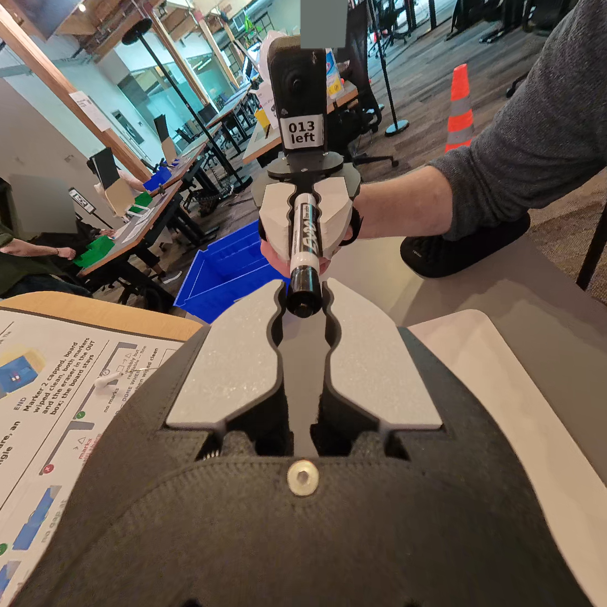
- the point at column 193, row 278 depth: 65.9 cm
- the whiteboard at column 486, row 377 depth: 29.9 cm
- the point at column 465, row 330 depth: 34.4 cm
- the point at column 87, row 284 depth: 241.1 cm
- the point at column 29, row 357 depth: 25.1 cm
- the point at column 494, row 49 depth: 266.4 cm
